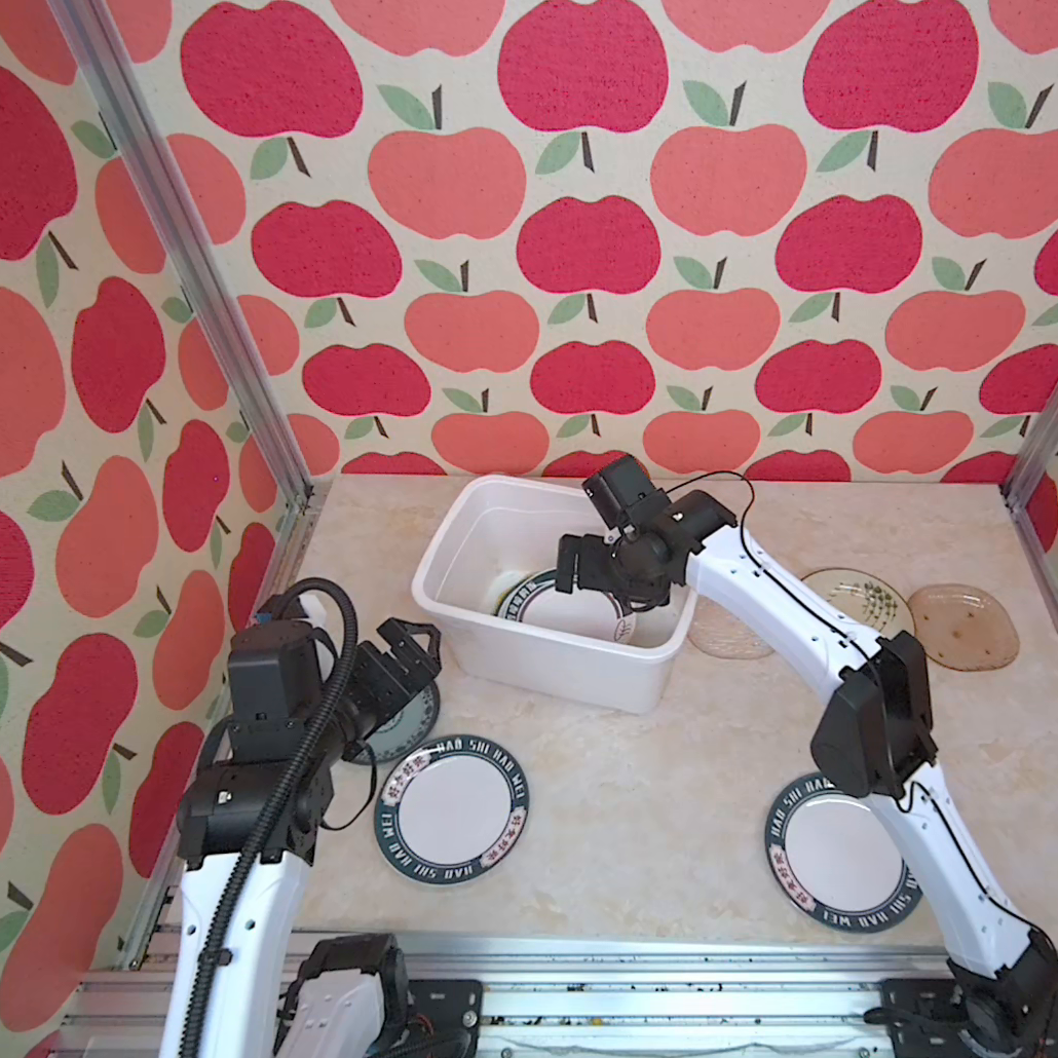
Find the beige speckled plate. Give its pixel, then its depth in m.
(964, 627), 1.069 m
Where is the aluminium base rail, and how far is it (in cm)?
(529, 1046), 74.4 cm
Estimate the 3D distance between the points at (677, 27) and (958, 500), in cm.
80.2
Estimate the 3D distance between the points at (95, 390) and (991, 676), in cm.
112.7
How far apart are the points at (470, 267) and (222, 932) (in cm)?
81.7
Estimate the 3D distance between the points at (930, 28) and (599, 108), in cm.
36.2
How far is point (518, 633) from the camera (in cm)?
84.9
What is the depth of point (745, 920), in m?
0.82
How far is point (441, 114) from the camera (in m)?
0.86
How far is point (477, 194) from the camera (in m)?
0.92
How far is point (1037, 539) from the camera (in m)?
1.23
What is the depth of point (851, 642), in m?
0.62
